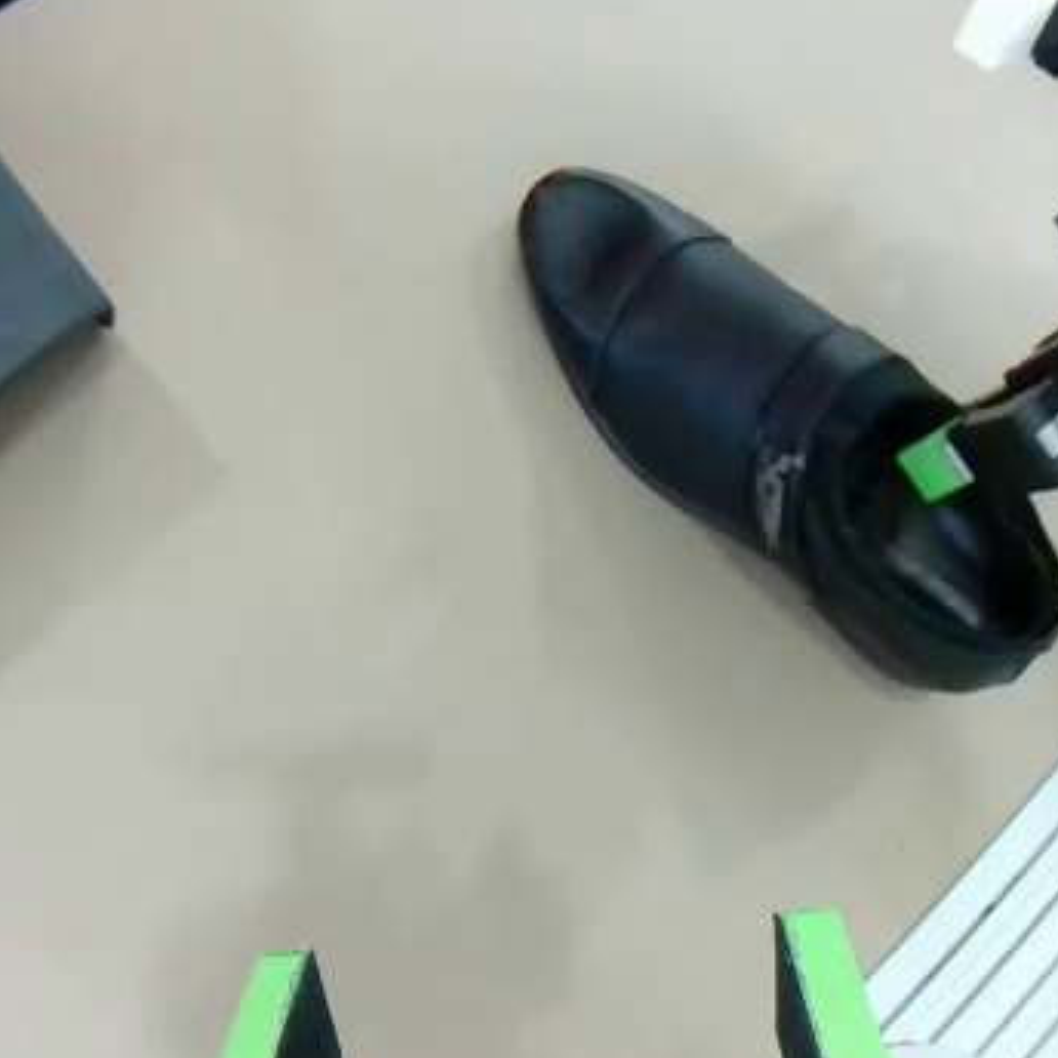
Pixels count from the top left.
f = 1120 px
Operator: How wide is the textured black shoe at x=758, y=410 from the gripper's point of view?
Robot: roughly 9.5 cm
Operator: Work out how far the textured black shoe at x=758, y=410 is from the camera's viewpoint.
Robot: It's 40.1 cm away.
